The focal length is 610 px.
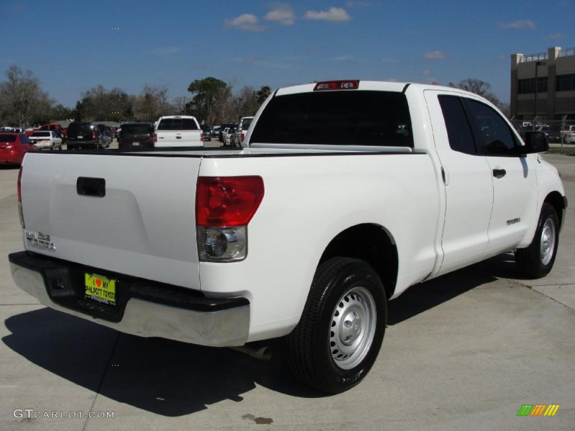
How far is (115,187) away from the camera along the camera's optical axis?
3.51 m

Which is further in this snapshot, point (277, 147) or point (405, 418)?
point (277, 147)

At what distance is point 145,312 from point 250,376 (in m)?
1.30

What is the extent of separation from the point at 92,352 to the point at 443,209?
2.95 metres

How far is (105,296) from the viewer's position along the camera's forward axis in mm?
3676

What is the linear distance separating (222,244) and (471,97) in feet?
11.1

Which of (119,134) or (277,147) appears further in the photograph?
(119,134)

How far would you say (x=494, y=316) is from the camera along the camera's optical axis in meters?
5.68

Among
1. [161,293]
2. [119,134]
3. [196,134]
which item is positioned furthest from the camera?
[119,134]

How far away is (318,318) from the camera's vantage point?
3.62 m

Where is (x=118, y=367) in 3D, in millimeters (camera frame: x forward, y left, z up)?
(4500, 1248, -1120)

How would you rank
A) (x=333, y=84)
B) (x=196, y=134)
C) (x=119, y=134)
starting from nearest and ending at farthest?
(x=333, y=84) < (x=196, y=134) < (x=119, y=134)

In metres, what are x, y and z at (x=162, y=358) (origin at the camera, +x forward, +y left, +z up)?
(4.69, 0.96, -1.10)

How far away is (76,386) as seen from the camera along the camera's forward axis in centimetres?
418

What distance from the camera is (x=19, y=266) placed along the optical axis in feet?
13.5

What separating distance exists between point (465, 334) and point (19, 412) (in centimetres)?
348

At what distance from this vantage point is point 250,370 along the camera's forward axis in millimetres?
4465

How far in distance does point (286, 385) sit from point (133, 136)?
1126 inches

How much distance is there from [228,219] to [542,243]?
15.8 feet

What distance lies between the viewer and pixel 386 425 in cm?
363

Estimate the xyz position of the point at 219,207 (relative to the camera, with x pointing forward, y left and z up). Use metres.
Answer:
(3.14, 0.35, 0.04)

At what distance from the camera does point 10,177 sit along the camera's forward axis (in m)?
22.0

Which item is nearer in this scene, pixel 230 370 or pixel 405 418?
pixel 405 418
